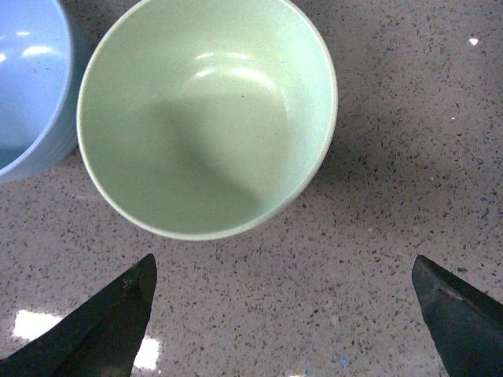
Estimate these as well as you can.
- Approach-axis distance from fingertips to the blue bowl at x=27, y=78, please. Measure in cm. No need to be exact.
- approx. 17 centimetres
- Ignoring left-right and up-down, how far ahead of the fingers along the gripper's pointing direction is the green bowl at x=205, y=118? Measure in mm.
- approx. 130 millimetres
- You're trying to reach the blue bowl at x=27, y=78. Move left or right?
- left
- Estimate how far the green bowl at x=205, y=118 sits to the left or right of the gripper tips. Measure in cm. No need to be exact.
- left by 4 centimetres
